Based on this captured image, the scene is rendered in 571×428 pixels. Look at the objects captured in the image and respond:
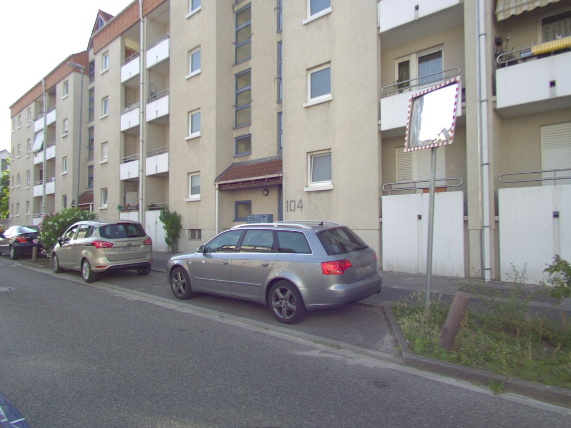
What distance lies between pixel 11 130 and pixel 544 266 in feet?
146

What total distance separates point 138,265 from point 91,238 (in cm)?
131

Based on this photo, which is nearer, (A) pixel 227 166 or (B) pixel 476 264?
(B) pixel 476 264

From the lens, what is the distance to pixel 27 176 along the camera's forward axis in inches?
1246

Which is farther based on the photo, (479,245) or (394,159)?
(394,159)

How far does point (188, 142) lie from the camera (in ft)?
52.2

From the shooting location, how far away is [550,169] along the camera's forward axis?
888 centimetres

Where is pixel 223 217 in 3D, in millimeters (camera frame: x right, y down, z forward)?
(-2645, 120, 14970)

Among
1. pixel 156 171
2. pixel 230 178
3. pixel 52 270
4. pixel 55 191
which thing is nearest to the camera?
pixel 52 270

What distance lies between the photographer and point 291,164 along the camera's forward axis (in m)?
12.2

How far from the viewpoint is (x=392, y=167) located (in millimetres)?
11251

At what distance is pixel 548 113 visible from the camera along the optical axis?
8.89 meters

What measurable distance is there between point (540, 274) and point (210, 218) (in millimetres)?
11135

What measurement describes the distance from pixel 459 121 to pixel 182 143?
44.3 ft

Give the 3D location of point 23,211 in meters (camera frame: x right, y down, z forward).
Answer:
(-24.17, -0.20, 31.92)

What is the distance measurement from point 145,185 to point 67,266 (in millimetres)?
9358

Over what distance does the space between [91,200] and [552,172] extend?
24232mm

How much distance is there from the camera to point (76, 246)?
918cm

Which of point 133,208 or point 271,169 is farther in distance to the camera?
point 133,208

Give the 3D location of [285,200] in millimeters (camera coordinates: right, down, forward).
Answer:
(-8, -452, 12322)

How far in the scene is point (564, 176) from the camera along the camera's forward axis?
873cm

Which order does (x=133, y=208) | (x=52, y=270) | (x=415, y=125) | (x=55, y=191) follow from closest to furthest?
(x=415, y=125), (x=52, y=270), (x=133, y=208), (x=55, y=191)

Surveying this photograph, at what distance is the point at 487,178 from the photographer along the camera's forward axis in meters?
8.45
